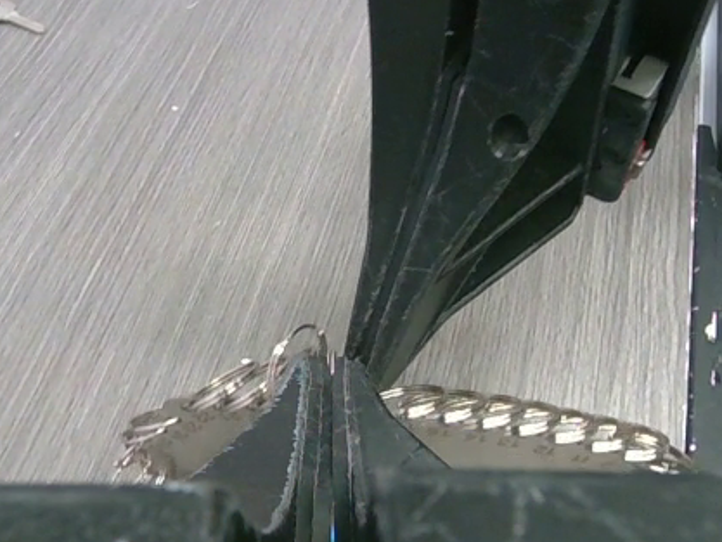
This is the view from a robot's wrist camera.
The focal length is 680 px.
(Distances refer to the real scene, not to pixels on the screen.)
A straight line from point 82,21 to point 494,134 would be 39 cm long.
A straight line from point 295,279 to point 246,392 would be 16 cm long.
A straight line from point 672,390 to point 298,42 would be 29 cm long.
